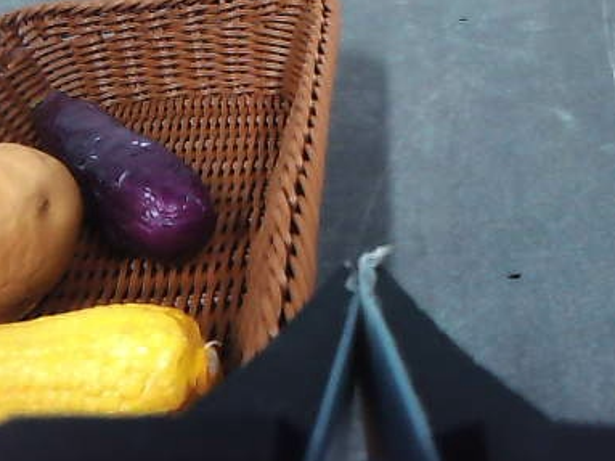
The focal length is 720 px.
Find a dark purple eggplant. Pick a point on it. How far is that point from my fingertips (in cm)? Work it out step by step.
Where the fingertips would meet: at (368, 278), depth ≈ 13.4 cm
Dark purple eggplant: at (151, 206), depth ≈ 27.1 cm
Forward = object depth − fingertip depth = 27.1 − 13.4 = 13.7 cm
Right of the fingertips ≈ -8.1 cm
Down from the fingertips ≈ -0.1 cm
Straight-line distance = √(forward² + right² + down²) = √(13.7² + (-8.1)² + (-0.1)²) = 15.9 cm
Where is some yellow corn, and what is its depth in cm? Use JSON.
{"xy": [111, 359], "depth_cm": 20.5}
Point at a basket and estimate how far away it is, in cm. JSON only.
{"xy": [222, 73], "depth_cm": 40.3}
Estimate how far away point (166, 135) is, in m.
0.38
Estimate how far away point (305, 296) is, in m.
0.21
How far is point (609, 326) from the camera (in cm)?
26.4
